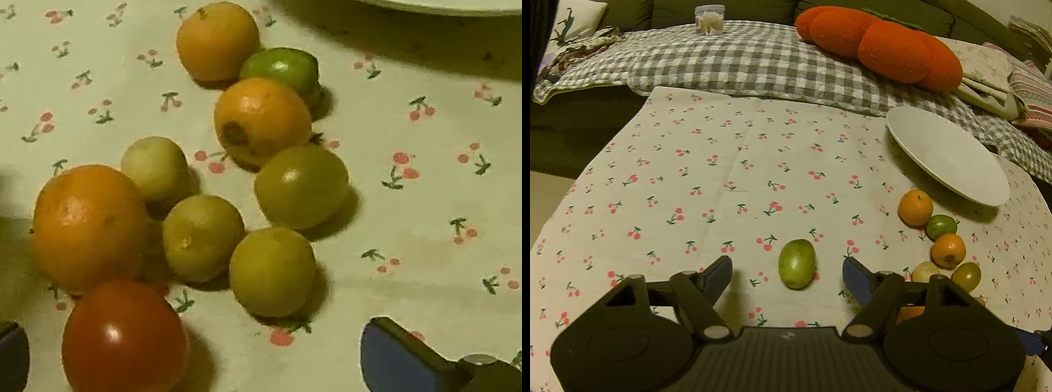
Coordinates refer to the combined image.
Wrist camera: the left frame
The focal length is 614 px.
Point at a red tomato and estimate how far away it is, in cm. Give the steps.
Position in the image: (126, 347)
Edges: (68, 379), (179, 316)
Apparent size = √((179 - 68)² + (379 - 316)²) = 128 px
True size ≈ 3.5 cm
Depth = focal length · true size / apparent size = 614 · 3.5 / 128 = 16.8 cm
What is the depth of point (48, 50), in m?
0.301
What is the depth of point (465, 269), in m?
0.185
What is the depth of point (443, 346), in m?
0.168
